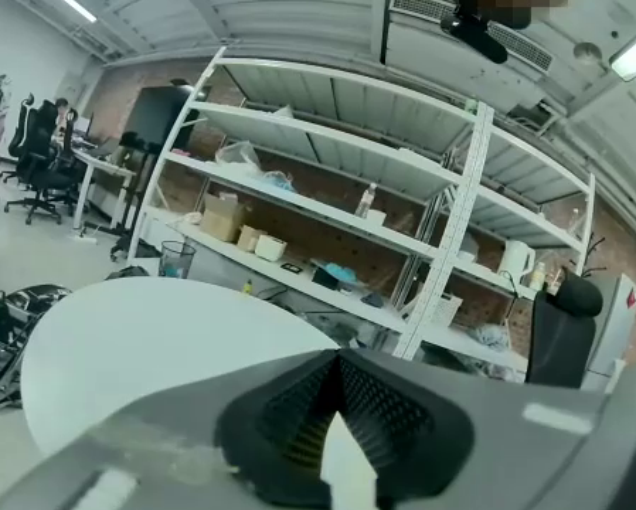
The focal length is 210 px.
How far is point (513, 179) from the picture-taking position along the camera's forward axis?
1.213 meters

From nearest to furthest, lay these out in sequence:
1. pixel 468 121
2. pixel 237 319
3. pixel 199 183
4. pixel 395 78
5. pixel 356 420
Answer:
pixel 356 420
pixel 237 319
pixel 468 121
pixel 395 78
pixel 199 183

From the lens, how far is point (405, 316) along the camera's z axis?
1.179 m

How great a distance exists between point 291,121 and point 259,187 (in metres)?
0.424

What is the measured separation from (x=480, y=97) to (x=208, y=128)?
2.623 meters

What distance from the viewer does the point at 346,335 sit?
1.489 meters

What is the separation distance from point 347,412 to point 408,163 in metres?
1.128

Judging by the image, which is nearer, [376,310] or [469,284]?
[376,310]

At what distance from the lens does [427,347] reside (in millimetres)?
1254

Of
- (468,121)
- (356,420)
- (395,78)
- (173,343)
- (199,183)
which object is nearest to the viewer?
(356,420)

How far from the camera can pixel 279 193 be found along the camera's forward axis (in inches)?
43.02

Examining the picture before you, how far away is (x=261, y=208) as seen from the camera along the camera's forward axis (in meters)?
1.757

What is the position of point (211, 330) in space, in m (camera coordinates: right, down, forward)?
(-0.182, 0.132, 0.340)

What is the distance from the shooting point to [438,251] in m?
0.965

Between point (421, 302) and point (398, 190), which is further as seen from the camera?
point (398, 190)

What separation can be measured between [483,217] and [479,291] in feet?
2.067

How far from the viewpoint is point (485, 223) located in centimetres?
135.1

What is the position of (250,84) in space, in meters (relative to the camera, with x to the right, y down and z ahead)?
(-0.584, -1.412, 1.429)

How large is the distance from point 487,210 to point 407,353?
1.008 metres

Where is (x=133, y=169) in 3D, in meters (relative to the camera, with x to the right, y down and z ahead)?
(-2.194, -0.971, 1.970)

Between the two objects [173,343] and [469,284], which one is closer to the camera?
[173,343]

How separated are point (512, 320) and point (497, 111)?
1874 mm

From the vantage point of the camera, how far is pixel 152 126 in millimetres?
1516
